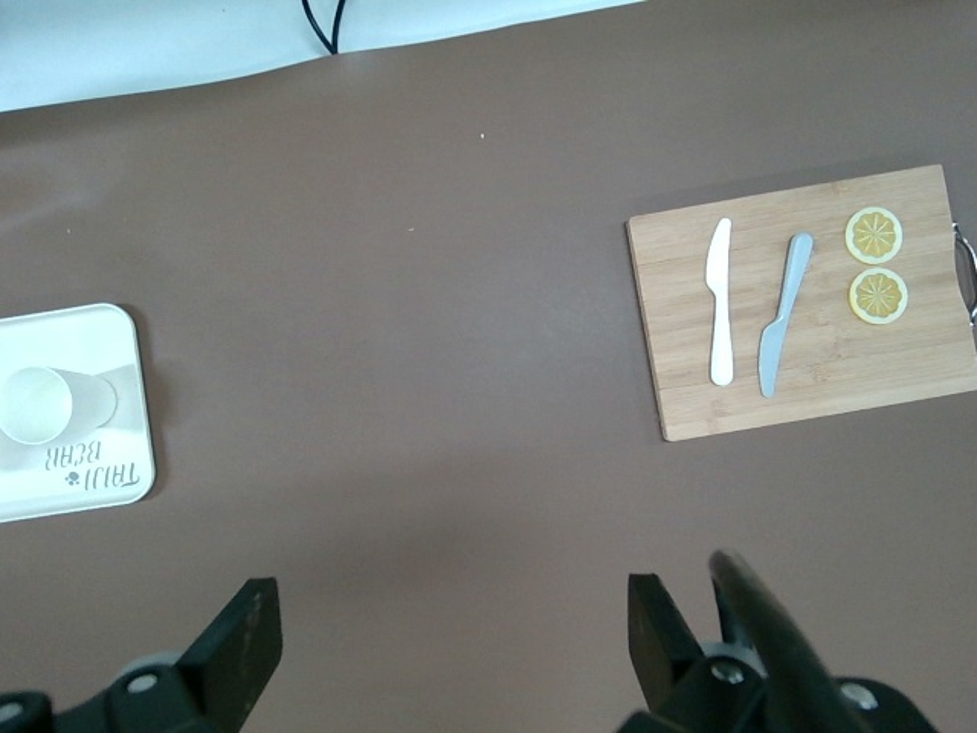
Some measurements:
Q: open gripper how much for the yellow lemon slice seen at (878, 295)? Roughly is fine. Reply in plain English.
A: Around 6 cm across.
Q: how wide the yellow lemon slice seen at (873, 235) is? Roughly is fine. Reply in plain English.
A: Something like 6 cm.
